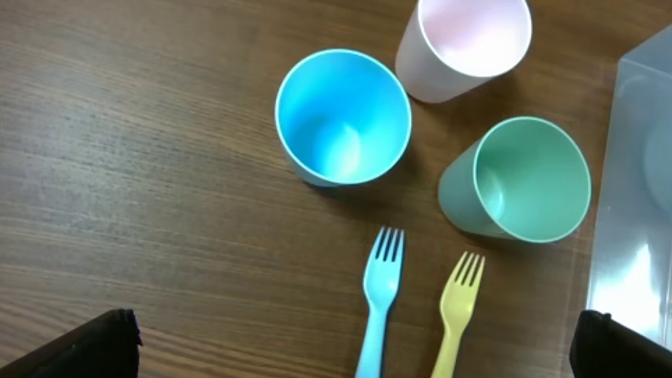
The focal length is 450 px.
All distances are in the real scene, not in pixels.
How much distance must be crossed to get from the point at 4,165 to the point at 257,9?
7.84 inches

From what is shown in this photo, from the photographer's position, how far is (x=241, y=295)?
1.013ft

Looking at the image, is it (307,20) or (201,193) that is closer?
(201,193)

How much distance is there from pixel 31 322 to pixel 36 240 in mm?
50

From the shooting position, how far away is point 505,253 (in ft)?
1.128

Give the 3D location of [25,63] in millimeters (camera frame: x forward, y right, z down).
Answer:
(308, -207, -84)

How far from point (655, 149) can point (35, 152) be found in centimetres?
42.0

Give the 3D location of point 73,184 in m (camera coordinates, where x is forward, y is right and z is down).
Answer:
(0.302, -0.171, -0.003)

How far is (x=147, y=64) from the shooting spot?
1.053ft

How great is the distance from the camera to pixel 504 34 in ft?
0.970

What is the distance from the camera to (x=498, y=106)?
0.361 m

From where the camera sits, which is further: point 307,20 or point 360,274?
point 307,20

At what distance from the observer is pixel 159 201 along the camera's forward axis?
309mm

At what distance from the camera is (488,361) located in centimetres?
32.9

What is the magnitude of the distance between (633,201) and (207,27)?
33.7cm

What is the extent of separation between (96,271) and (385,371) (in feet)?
0.662

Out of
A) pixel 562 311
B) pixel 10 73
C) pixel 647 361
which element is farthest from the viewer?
pixel 562 311

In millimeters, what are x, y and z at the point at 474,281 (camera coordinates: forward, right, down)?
(333, 103, 68)

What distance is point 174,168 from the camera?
1.030 ft

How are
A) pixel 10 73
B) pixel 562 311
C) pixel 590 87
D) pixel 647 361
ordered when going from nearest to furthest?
pixel 647 361, pixel 10 73, pixel 562 311, pixel 590 87

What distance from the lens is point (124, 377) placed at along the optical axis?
94mm

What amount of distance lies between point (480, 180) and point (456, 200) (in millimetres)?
56

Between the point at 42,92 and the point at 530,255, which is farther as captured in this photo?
the point at 530,255
